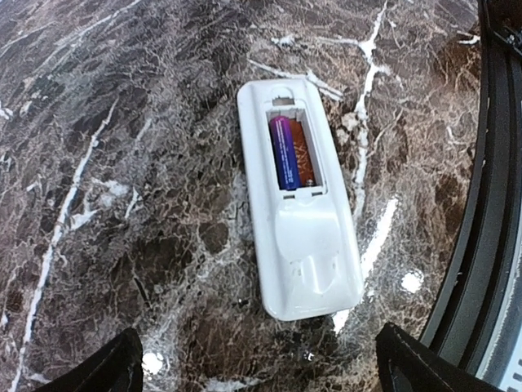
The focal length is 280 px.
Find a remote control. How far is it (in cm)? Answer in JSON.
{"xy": [298, 196], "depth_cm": 12.8}
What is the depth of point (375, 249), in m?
0.141
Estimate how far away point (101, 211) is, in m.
0.147
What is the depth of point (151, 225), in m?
0.144
